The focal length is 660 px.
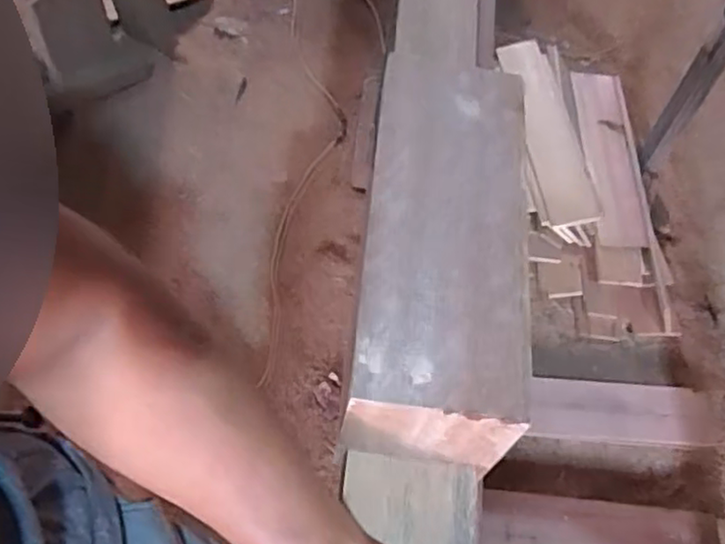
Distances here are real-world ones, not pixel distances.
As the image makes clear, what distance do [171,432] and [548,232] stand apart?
1269 mm

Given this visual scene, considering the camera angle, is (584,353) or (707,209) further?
(707,209)

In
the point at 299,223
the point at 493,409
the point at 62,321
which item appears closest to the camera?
the point at 62,321

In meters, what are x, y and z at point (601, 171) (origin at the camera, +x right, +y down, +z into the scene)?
(0.602, -0.247, 1.685)

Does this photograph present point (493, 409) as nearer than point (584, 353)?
Yes

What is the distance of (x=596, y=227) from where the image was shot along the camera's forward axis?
1568 millimetres

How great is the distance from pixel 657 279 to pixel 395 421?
4.278 feet

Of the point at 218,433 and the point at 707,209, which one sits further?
the point at 707,209

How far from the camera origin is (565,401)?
146.9cm

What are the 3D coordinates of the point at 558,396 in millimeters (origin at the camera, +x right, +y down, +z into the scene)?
(447, 285, 1471)

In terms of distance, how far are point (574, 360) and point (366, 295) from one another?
3.831 feet

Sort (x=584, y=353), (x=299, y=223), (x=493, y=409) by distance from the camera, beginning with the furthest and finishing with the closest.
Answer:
(x=299, y=223) → (x=584, y=353) → (x=493, y=409)

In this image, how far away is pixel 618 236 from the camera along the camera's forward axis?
5.222 ft

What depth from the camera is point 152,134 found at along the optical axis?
1743 mm

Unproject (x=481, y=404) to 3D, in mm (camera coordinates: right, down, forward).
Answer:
(82, 91, 444)

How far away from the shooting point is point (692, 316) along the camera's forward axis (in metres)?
1.637

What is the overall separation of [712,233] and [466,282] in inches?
61.56

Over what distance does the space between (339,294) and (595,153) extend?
30.46 inches

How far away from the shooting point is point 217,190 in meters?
1.764

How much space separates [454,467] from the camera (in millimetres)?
519

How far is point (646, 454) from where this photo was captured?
55.77 inches

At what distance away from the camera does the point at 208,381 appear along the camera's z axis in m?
0.353

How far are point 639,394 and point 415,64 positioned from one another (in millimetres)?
1150
